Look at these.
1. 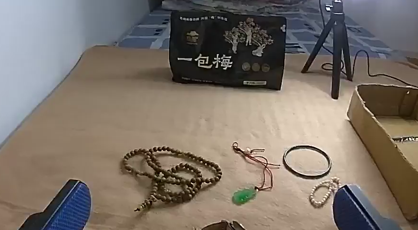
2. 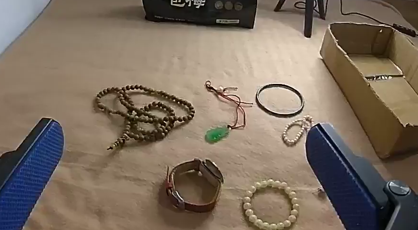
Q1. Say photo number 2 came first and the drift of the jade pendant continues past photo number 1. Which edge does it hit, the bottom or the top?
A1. the bottom

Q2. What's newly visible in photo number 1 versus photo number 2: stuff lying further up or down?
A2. up

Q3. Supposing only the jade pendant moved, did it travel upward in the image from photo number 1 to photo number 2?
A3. yes

